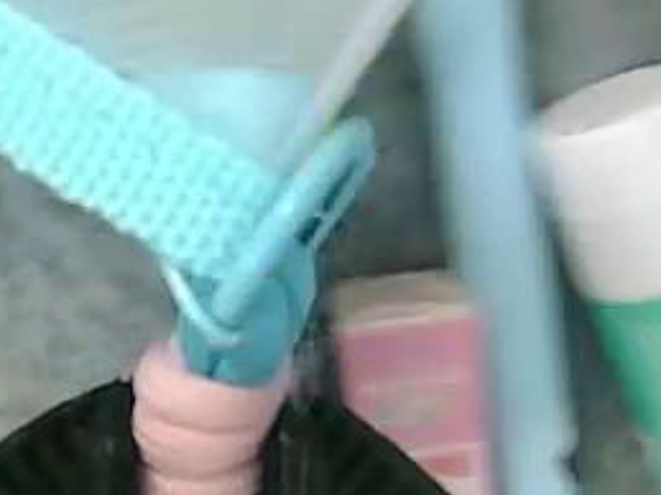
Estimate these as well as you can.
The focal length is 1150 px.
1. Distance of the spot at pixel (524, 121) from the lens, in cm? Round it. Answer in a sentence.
The estimated depth of the spot at pixel (524, 121) from the camera is 14 cm.
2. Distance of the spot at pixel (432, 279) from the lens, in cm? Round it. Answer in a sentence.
The estimated depth of the spot at pixel (432, 279) from the camera is 14 cm.
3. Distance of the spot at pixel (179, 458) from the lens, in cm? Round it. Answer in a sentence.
The estimated depth of the spot at pixel (179, 458) from the camera is 12 cm.
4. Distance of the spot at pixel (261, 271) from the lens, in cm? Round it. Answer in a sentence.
The estimated depth of the spot at pixel (261, 271) from the camera is 11 cm.
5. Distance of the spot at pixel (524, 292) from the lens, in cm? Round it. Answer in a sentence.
The estimated depth of the spot at pixel (524, 292) from the camera is 14 cm.
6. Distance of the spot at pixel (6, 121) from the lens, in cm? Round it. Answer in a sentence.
The estimated depth of the spot at pixel (6, 121) from the camera is 11 cm.
